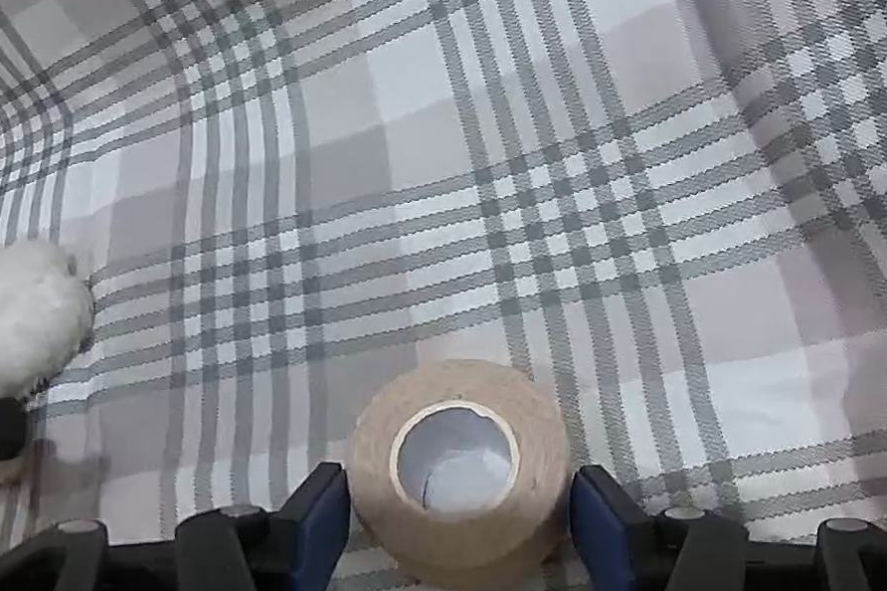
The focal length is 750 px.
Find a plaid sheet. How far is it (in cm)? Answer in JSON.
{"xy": [744, 44], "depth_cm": 16.5}
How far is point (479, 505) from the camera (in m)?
0.13
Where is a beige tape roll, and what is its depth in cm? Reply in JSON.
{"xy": [462, 449], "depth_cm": 13.6}
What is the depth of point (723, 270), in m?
0.18
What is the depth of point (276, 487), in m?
0.18
